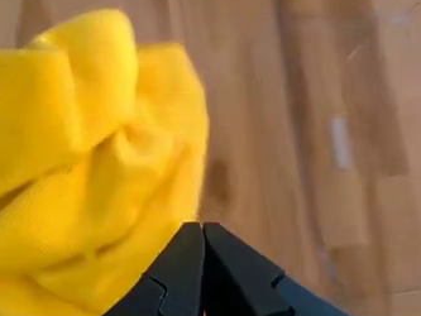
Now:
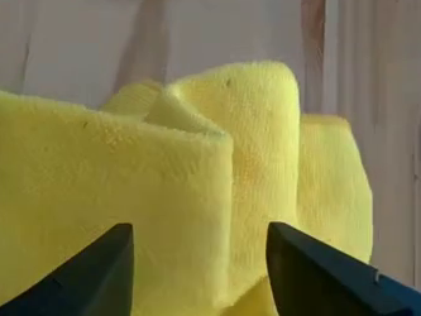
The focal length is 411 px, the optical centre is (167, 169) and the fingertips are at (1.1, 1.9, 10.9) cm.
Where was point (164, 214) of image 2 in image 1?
[32, 101]
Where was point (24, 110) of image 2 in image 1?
out of view
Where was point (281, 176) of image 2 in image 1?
[119, 79]
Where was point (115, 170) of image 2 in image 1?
out of view
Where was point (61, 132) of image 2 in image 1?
out of view
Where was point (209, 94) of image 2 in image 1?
[64, 35]
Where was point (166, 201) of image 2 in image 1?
[31, 93]
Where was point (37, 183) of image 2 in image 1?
out of view
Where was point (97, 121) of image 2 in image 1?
out of view
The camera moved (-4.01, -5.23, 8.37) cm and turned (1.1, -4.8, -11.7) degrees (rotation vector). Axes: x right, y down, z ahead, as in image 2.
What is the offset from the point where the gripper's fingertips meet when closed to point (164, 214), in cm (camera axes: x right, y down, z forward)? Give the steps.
Same point in image 1: (32, 101)
Lens distortion: small
Corrected for the turn = (32, 101) rotated by (-1.1, 4.8, 11.7) degrees = (85, 89)
Disparity in y = 89 − 214 = -125 px
Pixels from centre = 89 − 169 = -80 px
Depth = (focal length × move down − pixels from centre × move ahead) / disparity = (411 × (-5.23) − (-80) × 8.37) / (-125) = (-2149.53 − (-669.6)) / (-125) = -1479.93 / (-125) = 11.8 cm
Right of the camera = (x − centre x) × depth / focal length = (164 − 167) × 11.8 / 411 = -0.1 cm
Down from the camera = (y − centre y) × depth / focal length = (214 − 169) × 11.8 / 411 = 1.3 cm
Offset = (right, down, depth) − fingertips = (-0.1, 1.3, 11.8) − (1.1, 1.9, 10.9) = (-1.2, -0.6, 0.9) cm
Would closing now pinch that exact spot? maybe
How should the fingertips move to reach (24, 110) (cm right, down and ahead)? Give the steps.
Same point in image 1: out of view, so can't triangulate
Depth by eye ≈ 12.6 cm
Right of the camera = (x − centre x) × depth / focal length = (24 − 167) × 12.6 / 411 = -4.4 cm
Down from the camera = (y − centre y) × depth / focal length = (110 − 169) × 12.6 / 411 = -1.8 cm
Offset = (right, down, depth) − fingertips = (-4.4, -1.8, 12.6) − (1.1, 1.9, 10.9) = (-5.5, -3.7, 1.7) cm
Would closing now pinch that exact spot? no
